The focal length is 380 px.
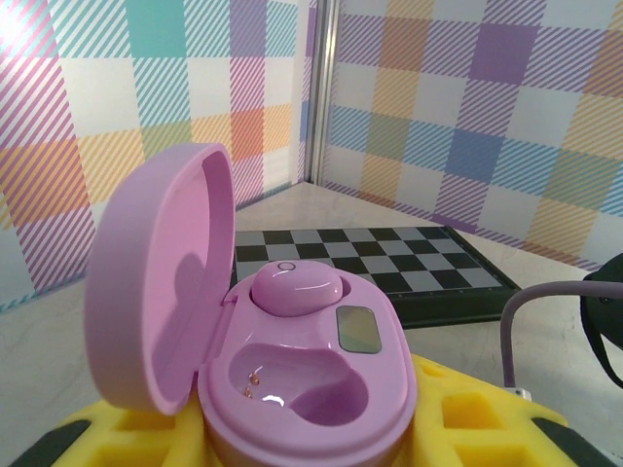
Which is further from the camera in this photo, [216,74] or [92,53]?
[216,74]

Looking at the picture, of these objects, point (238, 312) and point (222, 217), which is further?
point (222, 217)

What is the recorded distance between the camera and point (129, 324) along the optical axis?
0.170 ft

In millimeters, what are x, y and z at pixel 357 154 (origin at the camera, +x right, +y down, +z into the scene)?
(115, -180, 852)

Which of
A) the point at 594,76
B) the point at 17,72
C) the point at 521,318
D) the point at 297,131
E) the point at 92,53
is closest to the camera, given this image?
the point at 17,72

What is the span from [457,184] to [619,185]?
25.2cm

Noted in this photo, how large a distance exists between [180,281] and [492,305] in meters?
0.458

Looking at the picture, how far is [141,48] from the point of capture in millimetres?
489

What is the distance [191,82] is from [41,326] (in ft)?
1.254

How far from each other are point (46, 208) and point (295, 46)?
0.531m

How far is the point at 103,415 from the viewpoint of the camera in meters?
0.063

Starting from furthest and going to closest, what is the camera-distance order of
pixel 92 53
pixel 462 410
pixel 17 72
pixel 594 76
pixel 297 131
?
pixel 297 131 > pixel 594 76 > pixel 92 53 > pixel 17 72 > pixel 462 410

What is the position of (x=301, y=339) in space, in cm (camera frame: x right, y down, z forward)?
(-0.1, 2.1, 7.5)

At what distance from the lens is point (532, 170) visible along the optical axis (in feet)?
2.190

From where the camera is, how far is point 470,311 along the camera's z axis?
46.1 cm

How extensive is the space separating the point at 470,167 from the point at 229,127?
1.495 feet

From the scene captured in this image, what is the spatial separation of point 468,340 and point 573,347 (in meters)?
0.124

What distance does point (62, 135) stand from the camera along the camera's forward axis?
1.456 feet

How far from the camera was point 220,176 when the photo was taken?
3.97 inches

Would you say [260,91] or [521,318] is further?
[260,91]

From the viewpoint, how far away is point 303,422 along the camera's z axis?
0.060m

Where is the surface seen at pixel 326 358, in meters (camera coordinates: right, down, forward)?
(0.004, 0.023, 0.072)

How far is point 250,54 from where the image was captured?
651 millimetres
